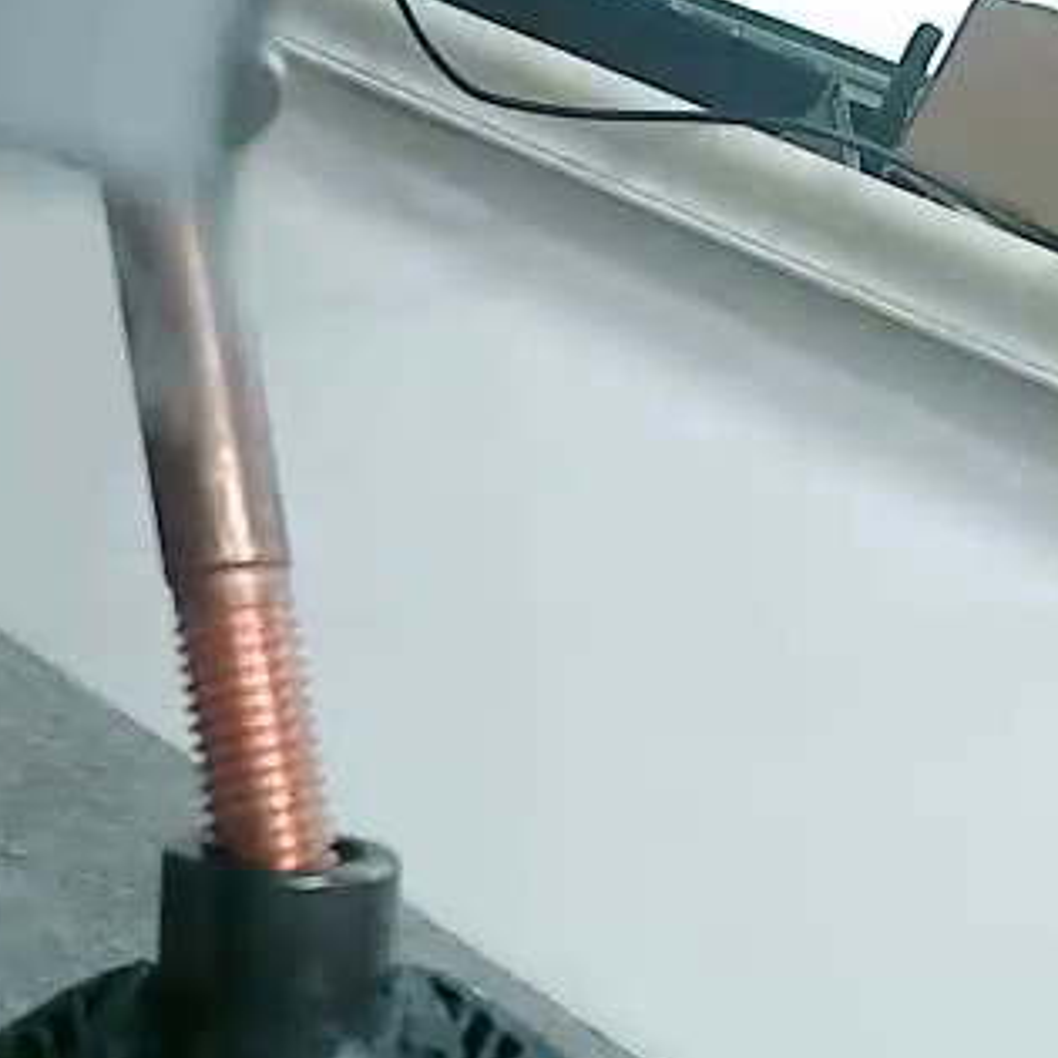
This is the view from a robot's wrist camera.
direction to move the copper bolt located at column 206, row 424 to reach the box located at column 1056, row 119, left or right: right
Along the camera's depth axis, the box located at column 1056, row 119 relative to the copper bolt is farther.
Vertical direction in the photo, the copper bolt to the box located at column 1056, row 119: up.
